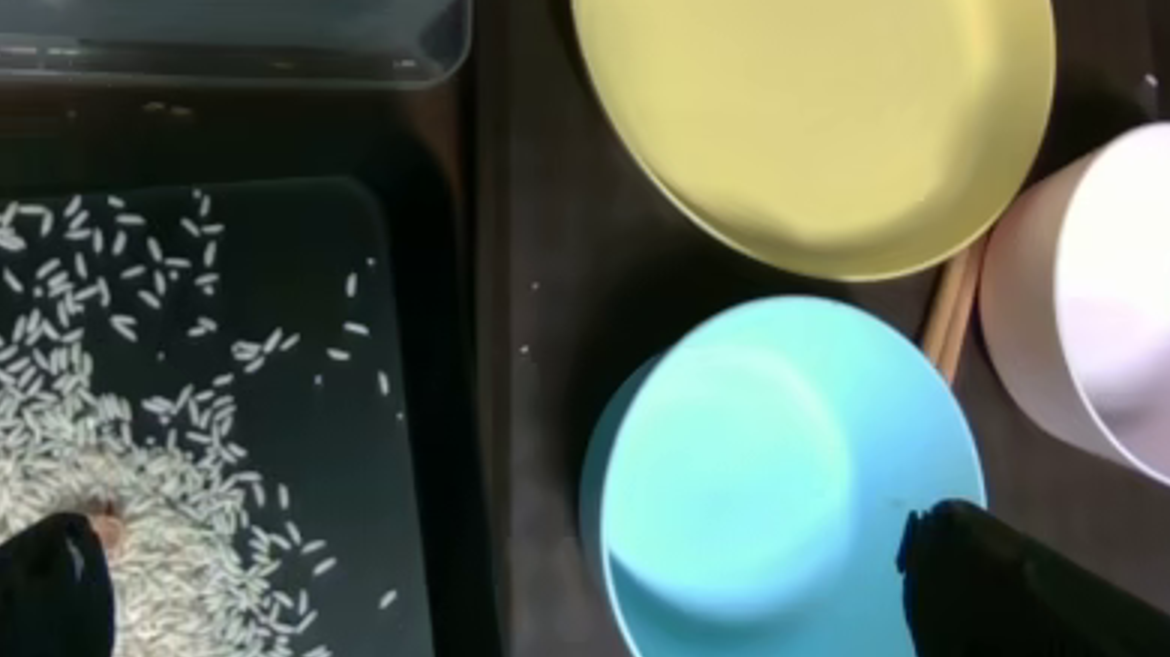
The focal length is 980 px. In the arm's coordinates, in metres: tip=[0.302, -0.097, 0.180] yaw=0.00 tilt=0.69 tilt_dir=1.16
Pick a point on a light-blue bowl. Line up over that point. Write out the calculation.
Light-blue bowl: at (781, 436)
Going straight down, the gripper lands at: (281, 442)
Gap right in the picture: about 0.155 m
Gap up in the picture: about 0.000 m
Picture right, in the arm's axes = (cos(yaw), sin(yaw)) = (cos(0.00), sin(0.00)) = (1.000, 0.000)
Picture up, in the arm's axes = (-sin(yaw), cos(yaw)) = (0.000, 1.000)
Move = gap right * picture right + gap up * picture up = 0.155 * (1.000, 0.000) + 0.000 * (0.000, 1.000) = (0.155, 0.000) m
Target = tip + move = (0.302, -0.097) + (0.155, 0.000) = (0.457, -0.097) m
Length of the move = sqrt(0.155^2 + 0.000^2) = 0.155 m
Lined up before moving (within 0.02 m)? 0.155 >= 0.02, so no
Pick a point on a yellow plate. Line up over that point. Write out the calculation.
Yellow plate: at (814, 4)
Going straight down, the gripper lands at: (281, 442)
Gap right in the picture: about 0.175 m
Gap up in the picture: about 0.147 m
Picture right, in the arm's axes = (cos(yaw), sin(yaw)) = (cos(0.00), sin(0.00)) = (1.000, 0.000)
Picture up, in the arm's axes = (-sin(yaw), cos(yaw)) = (0.000, 1.000)
Move = gap right * picture right + gap up * picture up = 0.175 * (1.000, 0.000) + 0.147 * (0.000, 1.000) = (0.175, 0.147) m
Target = tip + move = (0.302, -0.097) + (0.175, 0.147) = (0.477, 0.050) m
Length of the move = sqrt(0.175^2 + 0.147^2) = 0.229 m
Lined up before moving (within 0.02 m)? 0.229 >= 0.02, so no
